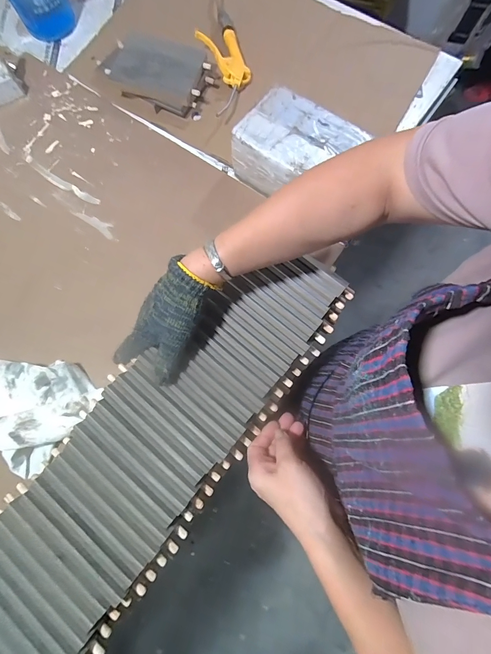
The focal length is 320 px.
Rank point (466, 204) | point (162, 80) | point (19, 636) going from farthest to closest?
point (162, 80), point (19, 636), point (466, 204)

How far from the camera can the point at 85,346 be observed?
501mm

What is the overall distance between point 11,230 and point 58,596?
1.755 feet

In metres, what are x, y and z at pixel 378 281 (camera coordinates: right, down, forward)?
(0.618, -0.210, 1.482)

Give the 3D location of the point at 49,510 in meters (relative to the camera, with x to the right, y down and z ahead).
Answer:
(-0.215, 0.202, 0.350)

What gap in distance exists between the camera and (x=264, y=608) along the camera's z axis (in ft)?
3.870

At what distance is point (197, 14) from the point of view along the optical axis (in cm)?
64.3

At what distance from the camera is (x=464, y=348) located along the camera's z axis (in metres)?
0.204

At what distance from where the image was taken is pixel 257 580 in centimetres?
120.1

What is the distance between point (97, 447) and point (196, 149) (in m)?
0.529

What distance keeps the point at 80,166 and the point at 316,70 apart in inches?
21.69

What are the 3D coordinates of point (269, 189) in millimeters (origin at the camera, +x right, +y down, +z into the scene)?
(40, -232, 537)

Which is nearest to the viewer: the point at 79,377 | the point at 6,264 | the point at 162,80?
the point at 79,377

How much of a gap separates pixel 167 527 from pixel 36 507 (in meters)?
0.147

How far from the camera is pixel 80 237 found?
540mm

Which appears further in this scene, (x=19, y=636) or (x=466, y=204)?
(x=19, y=636)

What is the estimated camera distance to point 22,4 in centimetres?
62.6

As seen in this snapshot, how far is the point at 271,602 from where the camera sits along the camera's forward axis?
1.144 meters

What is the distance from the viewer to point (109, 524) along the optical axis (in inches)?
13.67

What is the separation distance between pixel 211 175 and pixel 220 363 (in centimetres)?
36.2

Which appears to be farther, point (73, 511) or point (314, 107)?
point (314, 107)

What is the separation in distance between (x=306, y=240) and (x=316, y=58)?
638 millimetres

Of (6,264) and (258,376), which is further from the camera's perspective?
(6,264)
